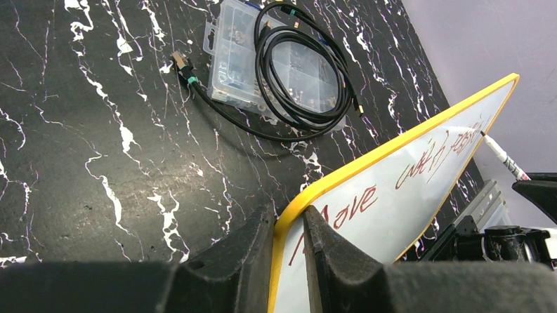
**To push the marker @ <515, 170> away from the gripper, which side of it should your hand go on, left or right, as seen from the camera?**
left

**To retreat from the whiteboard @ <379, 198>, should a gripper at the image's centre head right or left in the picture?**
left

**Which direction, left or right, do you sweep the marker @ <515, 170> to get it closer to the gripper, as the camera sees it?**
left

